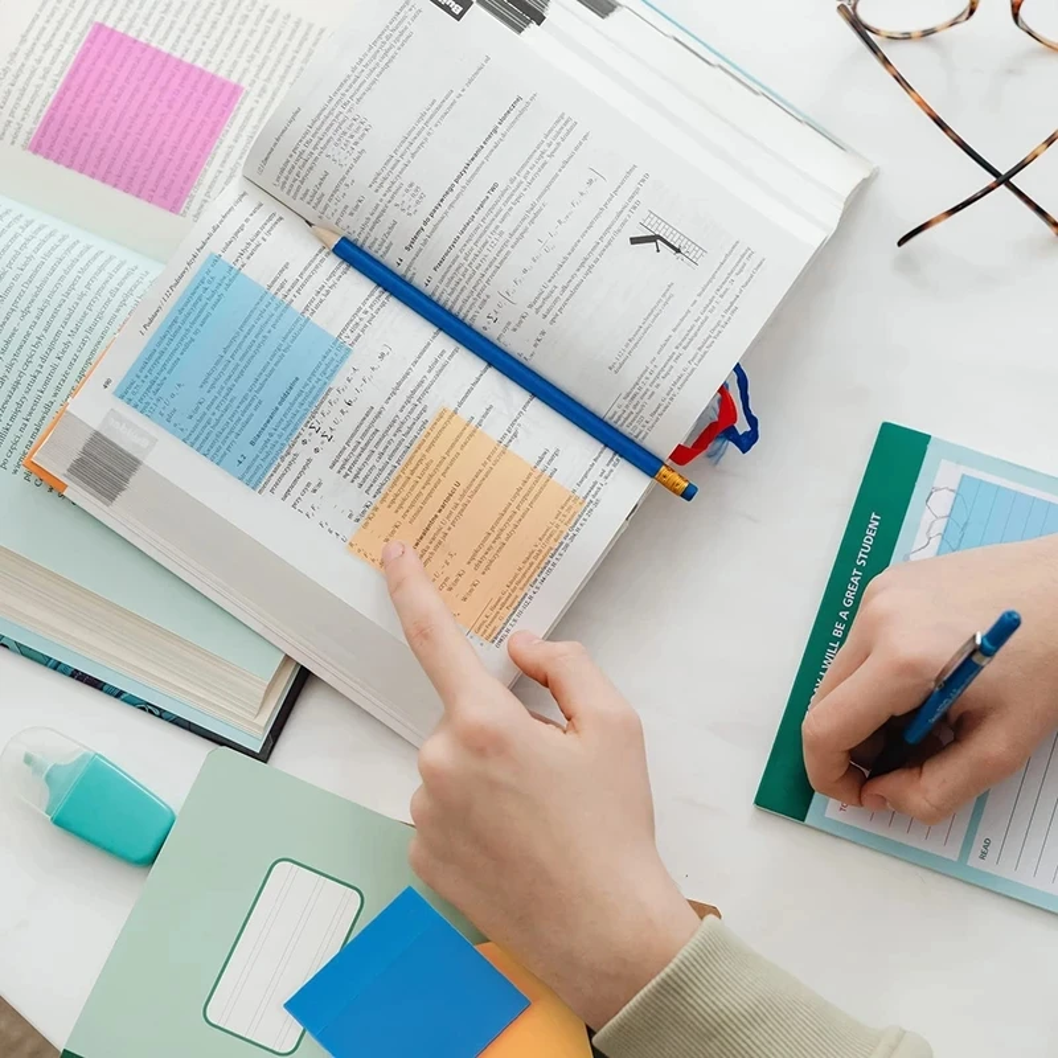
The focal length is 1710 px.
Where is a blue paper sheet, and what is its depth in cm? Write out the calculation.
Pixel: (234, 370)
Endpoints: (128, 370), (335, 370)
Span in the image = 335 - 128 = 207 px
Actual span ≈ 8.9 cm
Depth = focal length * actual span / span in the image = 1710 * 8.9 / 207 = 73.5 cm
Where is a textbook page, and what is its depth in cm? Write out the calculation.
Pixel: (333, 456)
Endpoints: (117, 340), (571, 594)
Span in the image = sqrt((571 - 117)^2 + (594 - 340)^2) = 520 px
Actual span ≈ 22.6 cm
Depth = focal length * actual span / span in the image = 1710 * 22.6 / 520 = 74.3 cm
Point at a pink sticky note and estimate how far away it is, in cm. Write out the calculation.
Pixel: (135, 118)
Endpoints: (53, 102), (220, 134)
Span in the image = sqrt((220 - 53)^2 + (134 - 102)^2) = 170 px
Actual span ≈ 7.9 cm
Depth = focal length * actual span / span in the image = 1710 * 7.9 / 170 = 79.5 cm
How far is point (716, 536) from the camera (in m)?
0.767
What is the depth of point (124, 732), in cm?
76.5
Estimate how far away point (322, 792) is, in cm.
74.5
